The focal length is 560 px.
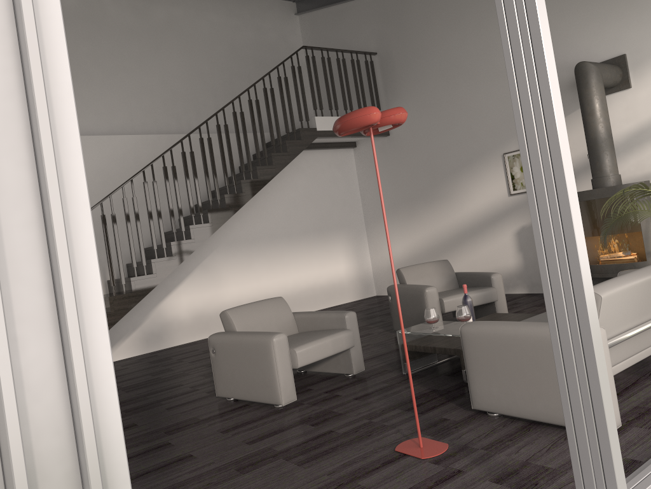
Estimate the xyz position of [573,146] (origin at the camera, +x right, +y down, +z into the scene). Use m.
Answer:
(3.04, -0.93, 6.89)

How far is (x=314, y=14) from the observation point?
10673mm

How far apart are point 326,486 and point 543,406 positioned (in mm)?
1200

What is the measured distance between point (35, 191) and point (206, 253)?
7.53m

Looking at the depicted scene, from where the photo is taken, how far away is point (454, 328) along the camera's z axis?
4.24m

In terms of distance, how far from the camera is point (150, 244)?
7838 mm

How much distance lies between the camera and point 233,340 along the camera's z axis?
14.3 feet

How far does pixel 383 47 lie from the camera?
30.5 ft

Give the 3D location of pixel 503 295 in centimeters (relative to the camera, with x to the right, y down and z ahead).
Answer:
(184, 75, 582)

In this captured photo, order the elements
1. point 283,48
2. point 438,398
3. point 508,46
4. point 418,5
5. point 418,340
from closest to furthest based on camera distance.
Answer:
point 508,46
point 438,398
point 418,340
point 418,5
point 283,48

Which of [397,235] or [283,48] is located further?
[283,48]

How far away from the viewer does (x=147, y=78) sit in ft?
30.0

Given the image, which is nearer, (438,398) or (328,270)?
(438,398)

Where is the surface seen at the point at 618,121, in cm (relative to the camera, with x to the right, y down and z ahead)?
(335, -116, 643)

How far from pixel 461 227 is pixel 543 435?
18.6 feet

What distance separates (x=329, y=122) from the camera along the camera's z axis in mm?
8669

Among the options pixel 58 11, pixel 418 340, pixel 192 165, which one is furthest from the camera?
pixel 192 165

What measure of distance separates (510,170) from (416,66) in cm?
234

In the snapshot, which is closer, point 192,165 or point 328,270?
point 192,165

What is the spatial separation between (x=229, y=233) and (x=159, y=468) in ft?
17.9

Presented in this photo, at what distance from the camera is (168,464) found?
3316 millimetres

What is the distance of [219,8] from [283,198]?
3.72 meters

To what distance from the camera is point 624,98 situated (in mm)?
6353
